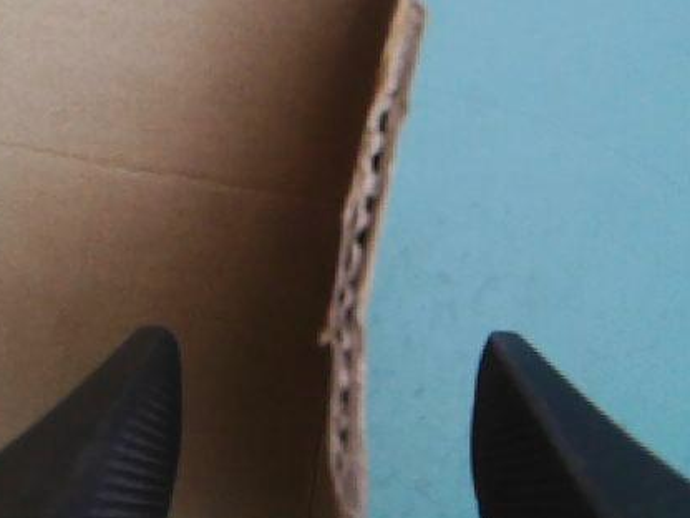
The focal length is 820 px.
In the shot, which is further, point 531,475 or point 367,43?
point 367,43

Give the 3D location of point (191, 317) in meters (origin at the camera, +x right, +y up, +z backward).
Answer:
(-0.033, -0.013, -0.179)

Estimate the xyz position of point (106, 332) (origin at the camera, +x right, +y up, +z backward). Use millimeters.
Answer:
(-50, -15, -173)

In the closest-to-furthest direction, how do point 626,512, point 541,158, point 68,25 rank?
1. point 626,512
2. point 68,25
3. point 541,158

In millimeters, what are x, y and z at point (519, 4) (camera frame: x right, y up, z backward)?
(43, 62, -196)

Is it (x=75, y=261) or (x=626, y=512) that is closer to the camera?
(x=626, y=512)

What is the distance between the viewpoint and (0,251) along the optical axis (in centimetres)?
16.5

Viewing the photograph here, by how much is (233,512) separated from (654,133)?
0.456ft

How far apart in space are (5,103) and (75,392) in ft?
0.287

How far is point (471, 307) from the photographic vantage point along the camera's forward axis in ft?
0.663

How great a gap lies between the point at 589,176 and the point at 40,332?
135 millimetres

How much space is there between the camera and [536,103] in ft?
0.661

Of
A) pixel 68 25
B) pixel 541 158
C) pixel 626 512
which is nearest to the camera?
pixel 626 512

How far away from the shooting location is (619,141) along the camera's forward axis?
0.690 feet

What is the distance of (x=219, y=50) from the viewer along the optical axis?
0.174 metres

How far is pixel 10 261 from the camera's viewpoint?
0.545 feet

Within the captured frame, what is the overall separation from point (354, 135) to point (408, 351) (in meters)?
0.053

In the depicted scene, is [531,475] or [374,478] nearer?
[531,475]

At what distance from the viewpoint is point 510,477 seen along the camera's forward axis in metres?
0.107

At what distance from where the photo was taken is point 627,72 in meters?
0.208

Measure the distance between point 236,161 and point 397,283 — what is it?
0.048 meters

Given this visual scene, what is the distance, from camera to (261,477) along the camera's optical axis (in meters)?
0.189

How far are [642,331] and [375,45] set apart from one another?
10.3 centimetres
